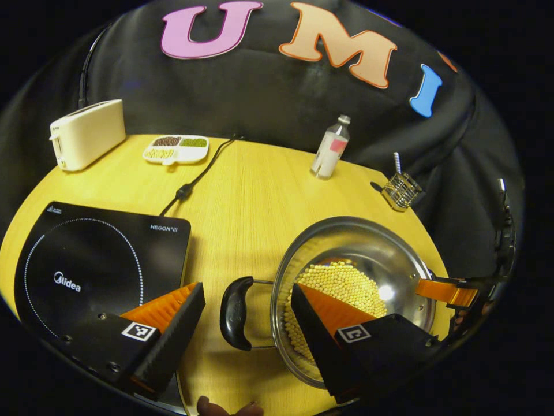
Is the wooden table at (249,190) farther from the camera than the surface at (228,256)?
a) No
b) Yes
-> b) Yes
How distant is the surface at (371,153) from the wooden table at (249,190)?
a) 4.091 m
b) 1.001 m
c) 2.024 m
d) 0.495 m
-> d) 0.495 m
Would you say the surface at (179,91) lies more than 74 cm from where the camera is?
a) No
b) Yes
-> a) No
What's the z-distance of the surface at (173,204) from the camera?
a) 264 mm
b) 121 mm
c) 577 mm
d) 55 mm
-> a) 264 mm
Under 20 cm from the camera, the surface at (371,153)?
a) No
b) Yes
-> a) No
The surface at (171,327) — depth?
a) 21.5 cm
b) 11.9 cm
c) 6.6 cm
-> c) 6.6 cm
